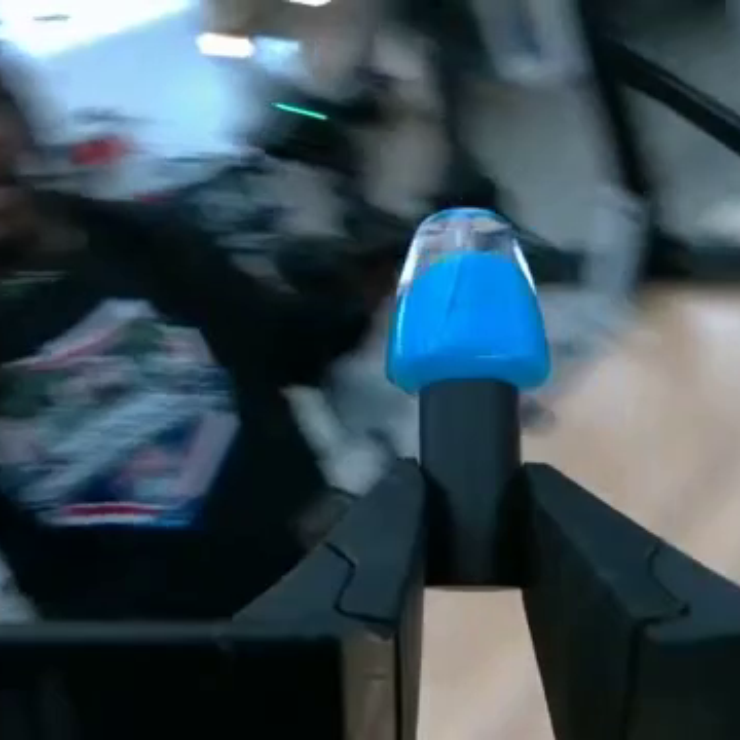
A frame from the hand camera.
Q1. Report the depth value at the blue bottle.
A: 6 in
B: 4 in
C: 2 in
D: 3 in
A1. B

Q2. How wide does the hand have to open to take the blue bottle? No need to be exact.
A2. 1 in.

